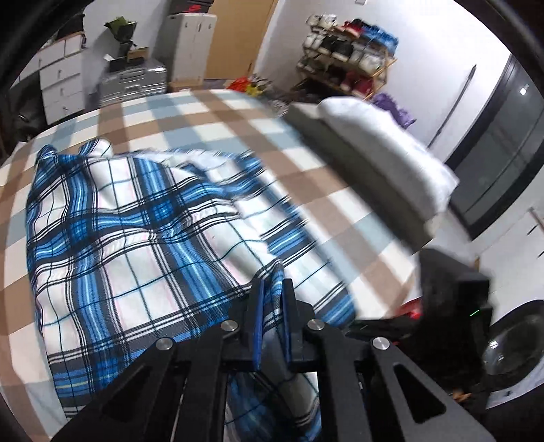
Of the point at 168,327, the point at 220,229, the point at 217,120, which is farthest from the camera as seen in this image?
the point at 217,120

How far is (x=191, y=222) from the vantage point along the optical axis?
16.7 cm

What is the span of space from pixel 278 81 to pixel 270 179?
1.906m

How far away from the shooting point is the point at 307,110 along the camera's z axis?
15.89 inches

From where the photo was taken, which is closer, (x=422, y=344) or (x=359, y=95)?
(x=422, y=344)

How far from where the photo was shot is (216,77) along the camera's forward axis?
5.374 feet

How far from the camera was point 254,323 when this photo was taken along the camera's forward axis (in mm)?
78

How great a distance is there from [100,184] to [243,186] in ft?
0.574

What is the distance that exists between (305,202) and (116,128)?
1.206 feet

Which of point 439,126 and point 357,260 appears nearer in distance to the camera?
point 357,260

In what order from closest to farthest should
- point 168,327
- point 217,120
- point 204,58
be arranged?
point 168,327 < point 217,120 < point 204,58

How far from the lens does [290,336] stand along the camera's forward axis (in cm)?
7.1

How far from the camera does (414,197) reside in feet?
0.926

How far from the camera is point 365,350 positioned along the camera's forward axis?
0.062 metres

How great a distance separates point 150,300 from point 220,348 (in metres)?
0.086

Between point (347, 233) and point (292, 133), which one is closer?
point (347, 233)

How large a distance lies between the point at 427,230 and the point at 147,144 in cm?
47.7

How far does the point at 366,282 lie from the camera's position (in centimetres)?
23.9

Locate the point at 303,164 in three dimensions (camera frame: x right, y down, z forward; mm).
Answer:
(54, -97, 352)

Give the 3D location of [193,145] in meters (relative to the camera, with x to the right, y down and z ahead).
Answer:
(-0.123, -0.120, 0.303)

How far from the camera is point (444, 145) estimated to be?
0.879 meters

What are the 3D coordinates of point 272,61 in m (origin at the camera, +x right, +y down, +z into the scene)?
(0.003, -1.586, 1.649)

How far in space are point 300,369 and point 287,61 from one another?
2.131m
